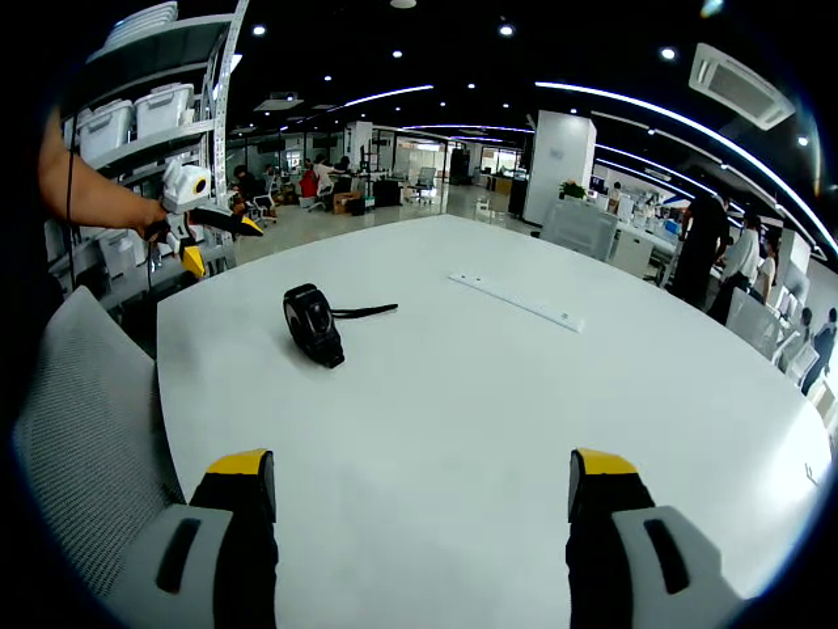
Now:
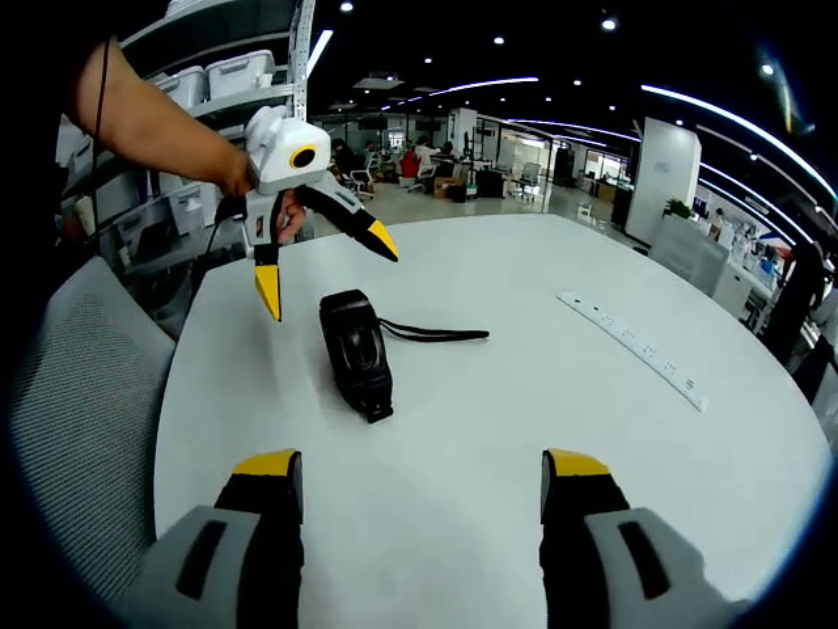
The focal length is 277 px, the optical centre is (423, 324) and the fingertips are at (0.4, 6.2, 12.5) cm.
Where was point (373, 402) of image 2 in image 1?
[331, 353]
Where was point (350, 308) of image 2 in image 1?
[307, 293]
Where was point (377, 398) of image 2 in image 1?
[334, 349]
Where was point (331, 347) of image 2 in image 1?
[298, 321]
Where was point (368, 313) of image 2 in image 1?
[320, 295]
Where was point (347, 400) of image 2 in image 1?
[311, 357]
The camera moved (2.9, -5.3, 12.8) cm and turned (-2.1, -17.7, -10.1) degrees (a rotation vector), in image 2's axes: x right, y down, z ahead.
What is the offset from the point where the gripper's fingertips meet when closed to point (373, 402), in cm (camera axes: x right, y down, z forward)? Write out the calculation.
In image 1: (331, 353)
Lens distortion: small
With the camera's turn undone = (331, 353) rotated by (2.1, 17.7, 10.1) degrees = (417, 333)
Shift in y = 333 - 402 = -69 px
Pixels from centre = 333 - 324 = 9 px
Depth = (focal length * move down - pixels from centre * move ahead) / shift = (277 * (-5.3) - 9 * 12.8) / (-69) = (-1468.1 - 115.2) / (-69) = -1583.3 / (-69) = 22.9 cm
Right of the camera ~ -4.3 cm
Down from the camera ~ 6.8 cm
From the fingertips = (right, down, depth) - fingertips = (-4.3, 6.8, 22.9) - (0.4, 6.2, 12.5) = (-4.7, 0.6, 10.4) cm
Between the fingers? no
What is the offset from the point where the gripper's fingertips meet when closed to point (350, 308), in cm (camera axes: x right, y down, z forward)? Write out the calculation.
In image 1: (307, 293)
Lens distortion: too large to triangulate
Estimated depth ~ 21.2 cm
Right of the camera = (x - centre x) * depth / focal length = (350 - 423) * 21.2 / 277 = -5.6 cm
Down from the camera = (y - centre y) * depth / focal length = (308 - 324) * 21.2 / 277 = -1.2 cm
From the fingertips = (right, down, depth) - fingertips = (-5.6, -1.2, 21.2) - (0.4, 6.2, 12.5) = (-6.0, -7.4, 8.7) cm
Between the fingers? no
